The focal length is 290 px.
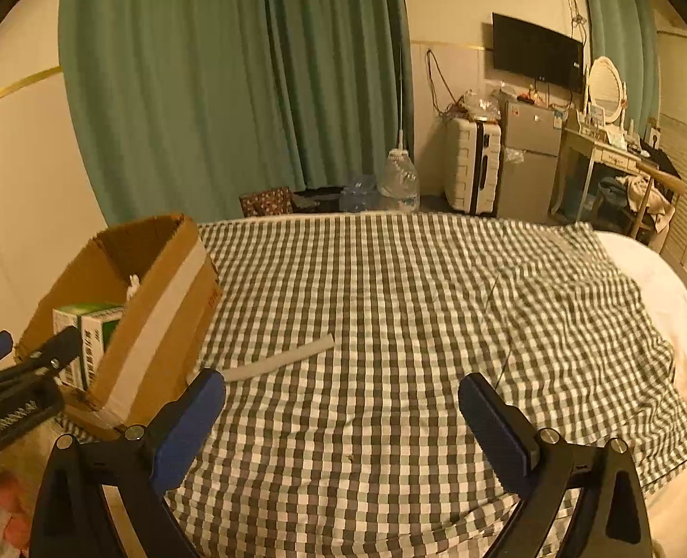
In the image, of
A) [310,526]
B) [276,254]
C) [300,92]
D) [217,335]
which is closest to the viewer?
[310,526]

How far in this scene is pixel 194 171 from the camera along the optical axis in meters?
1.031

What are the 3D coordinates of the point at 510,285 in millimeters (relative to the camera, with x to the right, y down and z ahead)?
(246, 8, 376)

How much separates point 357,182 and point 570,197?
61.10 inches

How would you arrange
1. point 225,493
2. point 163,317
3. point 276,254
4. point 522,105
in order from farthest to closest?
point 522,105 → point 276,254 → point 163,317 → point 225,493

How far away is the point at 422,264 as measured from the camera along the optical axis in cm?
43.3

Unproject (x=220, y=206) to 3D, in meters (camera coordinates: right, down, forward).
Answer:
(-0.590, -0.351, 1.278)

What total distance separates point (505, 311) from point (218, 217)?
1.268 m

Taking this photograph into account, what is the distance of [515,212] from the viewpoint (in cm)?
158.9

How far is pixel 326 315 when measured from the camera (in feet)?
1.241

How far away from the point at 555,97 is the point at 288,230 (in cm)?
213.6

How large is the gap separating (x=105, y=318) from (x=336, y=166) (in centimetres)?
210.0

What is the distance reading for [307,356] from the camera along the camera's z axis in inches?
13.06

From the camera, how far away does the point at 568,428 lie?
207 millimetres

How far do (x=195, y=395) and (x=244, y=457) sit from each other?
21.8 centimetres

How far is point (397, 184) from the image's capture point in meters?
1.500

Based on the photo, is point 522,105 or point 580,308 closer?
point 580,308

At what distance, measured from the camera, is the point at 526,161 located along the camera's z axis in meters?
1.359

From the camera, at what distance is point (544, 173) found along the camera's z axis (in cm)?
137.6

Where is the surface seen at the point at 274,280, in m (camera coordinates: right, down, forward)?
(-0.106, 0.002, 0.436)

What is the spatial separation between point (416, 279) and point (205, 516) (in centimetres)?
39.7

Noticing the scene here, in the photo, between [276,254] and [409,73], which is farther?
[409,73]

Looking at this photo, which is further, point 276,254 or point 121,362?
point 276,254
